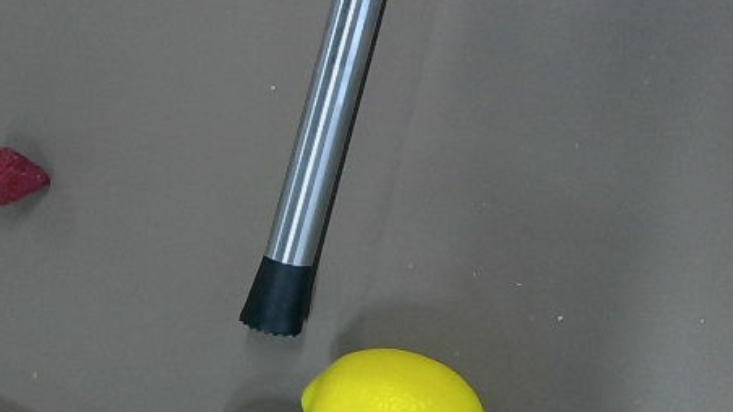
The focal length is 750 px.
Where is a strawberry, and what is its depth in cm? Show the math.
Location: (7, 177)
Edges: (12, 150), (12, 201)
Size in the image = 201 - 150 = 51 px
Physical size: about 2.9 cm
Depth = focal length * physical size / size in the image = 750 * 2.9 / 51 = 42.6 cm
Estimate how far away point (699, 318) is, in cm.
34.5
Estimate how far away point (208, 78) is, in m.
0.411
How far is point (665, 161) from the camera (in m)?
0.352
